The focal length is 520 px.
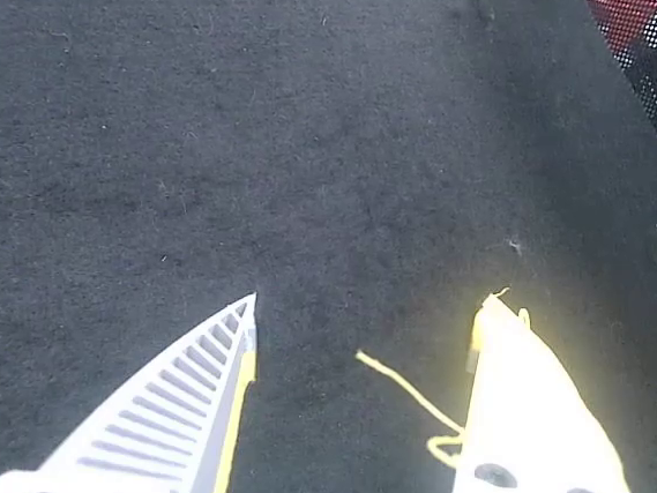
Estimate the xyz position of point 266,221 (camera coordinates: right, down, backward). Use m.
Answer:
(-0.029, -0.012, -0.242)

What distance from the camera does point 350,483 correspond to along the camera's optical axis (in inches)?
8.55

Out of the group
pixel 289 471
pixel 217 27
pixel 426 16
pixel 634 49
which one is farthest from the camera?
pixel 634 49

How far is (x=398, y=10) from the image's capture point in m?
0.331

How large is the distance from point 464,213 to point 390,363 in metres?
0.098

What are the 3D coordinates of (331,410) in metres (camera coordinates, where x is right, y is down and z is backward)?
(0.001, 0.069, -0.224)

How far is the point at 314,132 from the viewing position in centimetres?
27.0

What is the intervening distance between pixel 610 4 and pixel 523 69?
206mm

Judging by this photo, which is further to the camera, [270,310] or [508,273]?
[508,273]

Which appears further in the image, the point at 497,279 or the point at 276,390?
the point at 497,279

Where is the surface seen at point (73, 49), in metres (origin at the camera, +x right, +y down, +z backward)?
(-0.114, -0.088, -0.233)

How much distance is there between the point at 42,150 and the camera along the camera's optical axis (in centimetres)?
21.2

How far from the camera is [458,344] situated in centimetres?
26.0

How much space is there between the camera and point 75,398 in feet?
0.615

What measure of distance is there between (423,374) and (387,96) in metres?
0.156

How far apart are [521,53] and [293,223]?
0.227 m

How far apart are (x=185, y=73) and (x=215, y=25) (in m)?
0.037

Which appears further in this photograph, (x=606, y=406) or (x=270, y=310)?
(x=606, y=406)

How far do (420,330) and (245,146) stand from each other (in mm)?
122

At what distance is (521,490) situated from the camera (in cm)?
8.1

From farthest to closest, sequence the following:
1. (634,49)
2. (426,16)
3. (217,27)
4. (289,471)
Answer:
(634,49) > (426,16) > (217,27) > (289,471)

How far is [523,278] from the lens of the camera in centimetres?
29.0

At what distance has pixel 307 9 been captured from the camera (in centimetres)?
29.9
